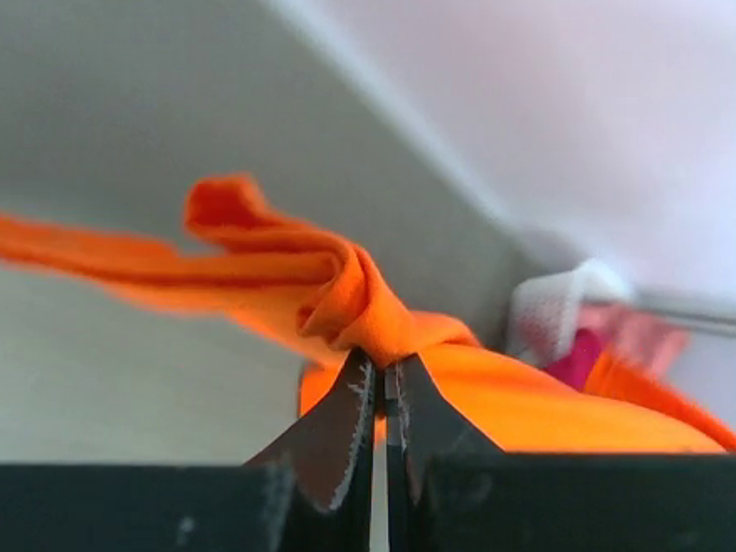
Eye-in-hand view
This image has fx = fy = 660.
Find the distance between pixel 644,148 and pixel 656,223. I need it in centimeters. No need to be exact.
17 cm.
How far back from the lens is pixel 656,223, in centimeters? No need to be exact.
75 cm.
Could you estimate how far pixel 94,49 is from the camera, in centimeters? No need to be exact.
44 cm.
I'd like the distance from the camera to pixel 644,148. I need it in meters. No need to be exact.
0.61 m.
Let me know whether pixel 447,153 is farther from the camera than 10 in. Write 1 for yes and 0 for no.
1
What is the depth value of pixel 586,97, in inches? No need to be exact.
22 in.
